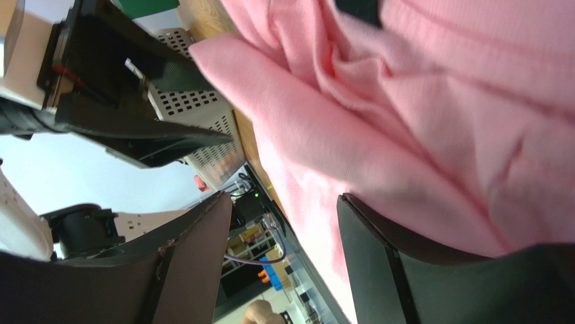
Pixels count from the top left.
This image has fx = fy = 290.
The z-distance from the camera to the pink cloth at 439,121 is 9.1 cm.
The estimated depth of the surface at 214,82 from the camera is 16.9 cm.
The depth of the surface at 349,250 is 12.1 cm.
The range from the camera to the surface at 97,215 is 46.0 cm.
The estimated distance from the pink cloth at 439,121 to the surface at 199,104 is 41.1 cm.
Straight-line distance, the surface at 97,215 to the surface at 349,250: 47.3 cm.
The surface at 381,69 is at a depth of 10.5 cm.
